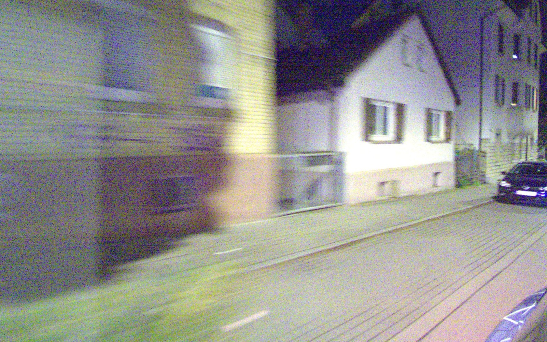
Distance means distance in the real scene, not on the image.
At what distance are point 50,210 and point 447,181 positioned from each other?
48.9 ft

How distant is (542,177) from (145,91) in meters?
12.4

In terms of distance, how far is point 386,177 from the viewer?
35.8ft

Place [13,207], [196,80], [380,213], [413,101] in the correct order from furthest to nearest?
1. [413,101]
2. [380,213]
3. [196,80]
4. [13,207]

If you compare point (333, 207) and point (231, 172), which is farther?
point (333, 207)

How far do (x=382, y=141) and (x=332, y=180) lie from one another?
2.33 metres

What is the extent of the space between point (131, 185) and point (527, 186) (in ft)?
39.3

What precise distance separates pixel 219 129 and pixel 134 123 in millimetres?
1644

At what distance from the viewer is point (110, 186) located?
4848 mm

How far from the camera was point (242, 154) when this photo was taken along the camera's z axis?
6.51 m

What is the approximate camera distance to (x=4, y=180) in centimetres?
394

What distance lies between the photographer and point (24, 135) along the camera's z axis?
162 inches

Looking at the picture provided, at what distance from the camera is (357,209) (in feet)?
28.2

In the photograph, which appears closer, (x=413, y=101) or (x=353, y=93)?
(x=353, y=93)

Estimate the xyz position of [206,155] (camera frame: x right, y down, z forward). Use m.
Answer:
(-1.26, -0.28, 5.97)

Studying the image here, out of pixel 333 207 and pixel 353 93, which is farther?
pixel 353 93

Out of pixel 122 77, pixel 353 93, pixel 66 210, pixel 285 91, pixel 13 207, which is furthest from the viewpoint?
pixel 285 91

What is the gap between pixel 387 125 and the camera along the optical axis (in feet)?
37.5

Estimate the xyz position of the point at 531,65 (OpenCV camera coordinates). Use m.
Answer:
(17.34, -6.83, 22.61)

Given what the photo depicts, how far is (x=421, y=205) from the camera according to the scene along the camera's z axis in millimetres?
9747

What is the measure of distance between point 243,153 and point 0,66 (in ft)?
13.3

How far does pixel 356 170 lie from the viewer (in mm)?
9759

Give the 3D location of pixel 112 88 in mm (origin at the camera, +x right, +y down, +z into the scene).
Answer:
(-2508, -1231, 4845)
